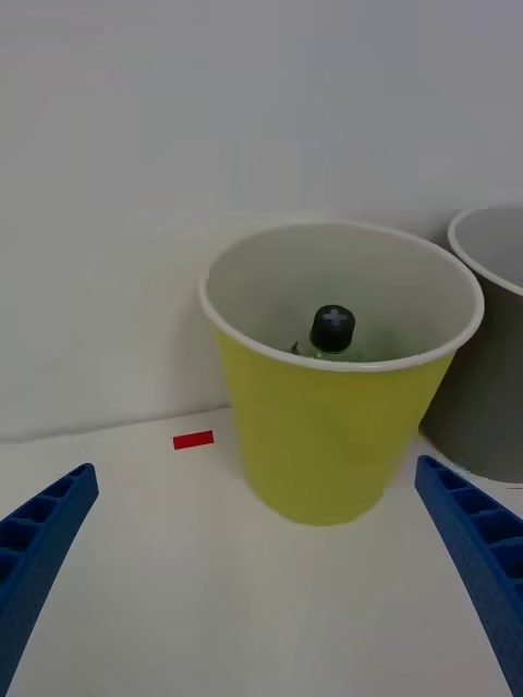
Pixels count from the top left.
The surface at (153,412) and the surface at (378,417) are 304 mm apart.
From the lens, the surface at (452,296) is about 335 mm away.
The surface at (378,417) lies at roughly 296 mm from the camera.
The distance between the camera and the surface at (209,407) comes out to 531 mm.
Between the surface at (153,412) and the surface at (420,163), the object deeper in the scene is the surface at (153,412).
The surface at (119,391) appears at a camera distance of 482 mm.
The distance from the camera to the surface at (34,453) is 481 mm.
